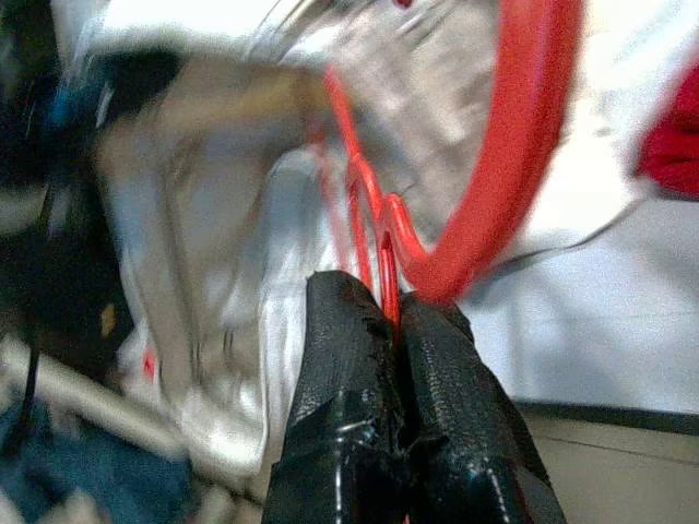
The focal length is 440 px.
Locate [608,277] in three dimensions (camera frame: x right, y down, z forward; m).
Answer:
(0.122, 0.009, 0.207)

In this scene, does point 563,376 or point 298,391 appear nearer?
point 298,391

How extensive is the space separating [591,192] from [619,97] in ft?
0.174

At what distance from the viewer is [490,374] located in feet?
0.219

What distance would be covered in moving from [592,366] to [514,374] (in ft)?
0.116

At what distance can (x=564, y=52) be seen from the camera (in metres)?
0.062

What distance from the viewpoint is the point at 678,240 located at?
19.4 cm

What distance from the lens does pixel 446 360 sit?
0.066m

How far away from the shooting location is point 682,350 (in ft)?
0.547

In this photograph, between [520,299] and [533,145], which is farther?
[520,299]

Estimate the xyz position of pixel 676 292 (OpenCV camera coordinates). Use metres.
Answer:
(0.134, 0.014, 0.181)

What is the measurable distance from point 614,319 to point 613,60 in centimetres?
15.0

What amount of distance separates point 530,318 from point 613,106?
12.4 cm

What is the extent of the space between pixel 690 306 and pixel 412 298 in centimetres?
15.5

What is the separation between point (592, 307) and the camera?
204 mm

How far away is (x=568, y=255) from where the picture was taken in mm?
231

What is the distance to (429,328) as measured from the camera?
7.2cm

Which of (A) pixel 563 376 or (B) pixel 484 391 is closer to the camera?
(B) pixel 484 391

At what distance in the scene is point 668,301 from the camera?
0.181m

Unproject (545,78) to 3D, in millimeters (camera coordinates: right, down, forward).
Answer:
(28, -25, 62)
